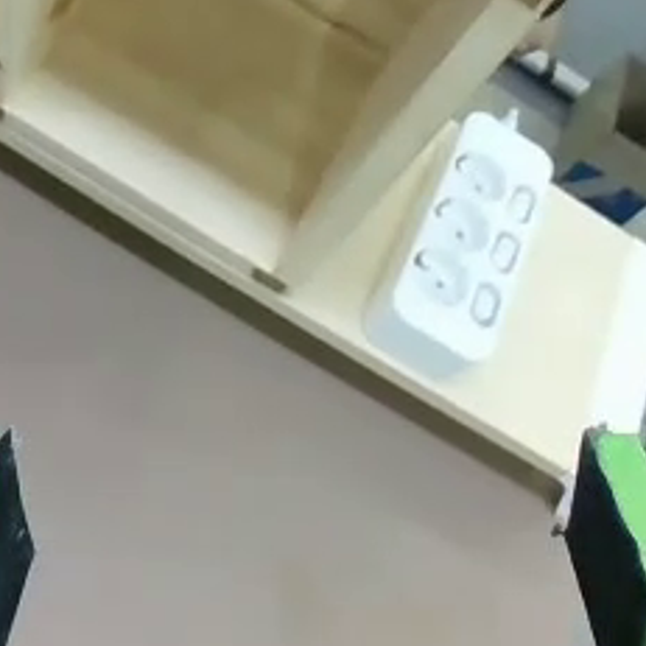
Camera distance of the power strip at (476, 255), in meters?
0.600 meters.
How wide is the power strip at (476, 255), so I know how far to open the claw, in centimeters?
7.2 centimeters.
